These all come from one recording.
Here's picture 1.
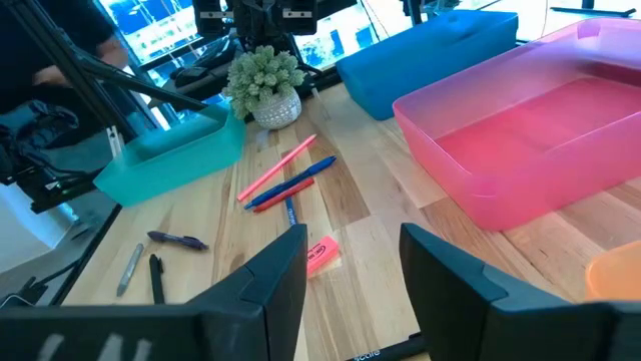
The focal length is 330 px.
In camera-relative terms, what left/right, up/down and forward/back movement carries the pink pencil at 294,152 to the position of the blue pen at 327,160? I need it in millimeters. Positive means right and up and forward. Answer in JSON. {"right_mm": 52, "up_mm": -18, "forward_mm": -66}
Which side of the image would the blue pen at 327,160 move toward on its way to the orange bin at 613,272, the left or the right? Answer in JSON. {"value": "right"}
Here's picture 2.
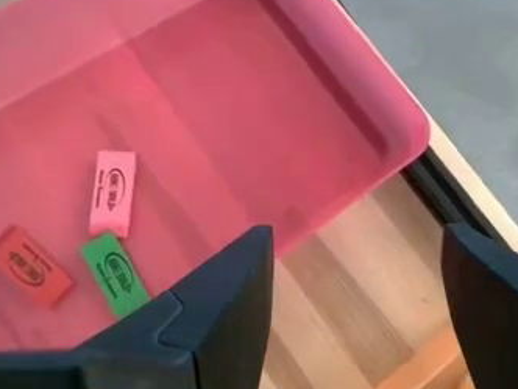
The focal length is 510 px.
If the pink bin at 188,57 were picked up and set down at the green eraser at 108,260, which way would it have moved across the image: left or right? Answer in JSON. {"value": "left"}
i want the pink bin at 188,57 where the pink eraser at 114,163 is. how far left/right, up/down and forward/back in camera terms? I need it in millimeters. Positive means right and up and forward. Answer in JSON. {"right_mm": -35, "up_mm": -70, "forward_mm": -35}
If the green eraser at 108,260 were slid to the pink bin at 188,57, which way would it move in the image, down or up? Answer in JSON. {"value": "up"}
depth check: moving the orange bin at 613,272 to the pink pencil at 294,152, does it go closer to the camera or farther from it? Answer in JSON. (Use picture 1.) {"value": "farther"}
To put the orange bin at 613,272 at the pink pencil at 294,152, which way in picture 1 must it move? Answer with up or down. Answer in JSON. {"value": "up"}
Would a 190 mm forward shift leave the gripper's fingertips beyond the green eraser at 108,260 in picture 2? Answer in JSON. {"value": true}
